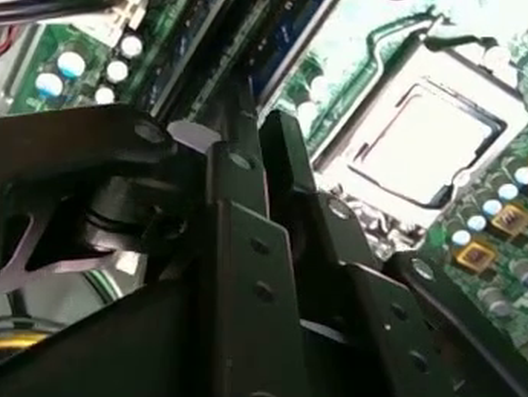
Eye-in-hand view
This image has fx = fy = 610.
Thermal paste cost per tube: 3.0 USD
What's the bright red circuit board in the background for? The circuit board is green, not red.
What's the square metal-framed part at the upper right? It's the processor socket on the motherboard.
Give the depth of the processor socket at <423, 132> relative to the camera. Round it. Roughly 19 centimeters.
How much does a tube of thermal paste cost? A tube of thermal paste costs 3.0 USD.
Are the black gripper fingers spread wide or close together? The black fingers are close together.
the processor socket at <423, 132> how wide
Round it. It's about 5 centimeters across.
